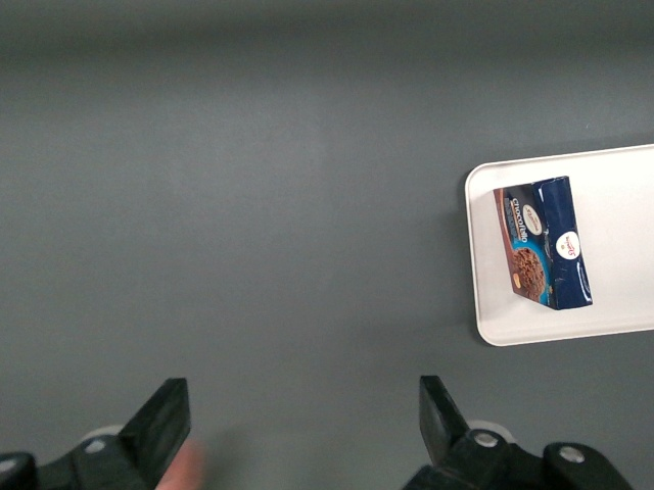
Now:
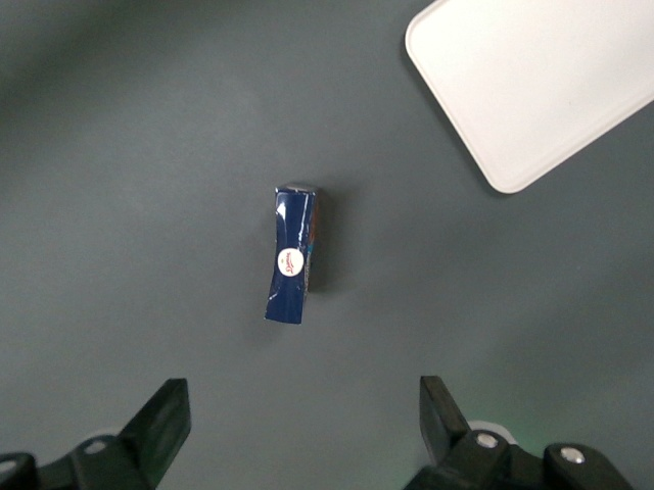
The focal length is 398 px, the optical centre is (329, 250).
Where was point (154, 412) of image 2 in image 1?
on the gripper
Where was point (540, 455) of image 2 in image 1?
on the gripper
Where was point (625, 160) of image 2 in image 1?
out of view
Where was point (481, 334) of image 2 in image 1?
out of view
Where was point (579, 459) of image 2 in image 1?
on the gripper
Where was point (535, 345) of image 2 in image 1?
out of view
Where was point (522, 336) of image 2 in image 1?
out of view
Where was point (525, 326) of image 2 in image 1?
out of view
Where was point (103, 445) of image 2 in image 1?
on the gripper
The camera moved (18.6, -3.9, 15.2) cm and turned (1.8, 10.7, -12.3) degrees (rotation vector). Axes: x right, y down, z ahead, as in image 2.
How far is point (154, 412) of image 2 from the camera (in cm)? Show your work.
Match in image 1: it moves with the camera, so can't triangulate
Depth by eye ≈ 12.3 cm
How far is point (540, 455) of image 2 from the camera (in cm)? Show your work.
Match in image 1: it moves with the camera, so can't triangulate
Depth by eye ≈ 50.2 cm
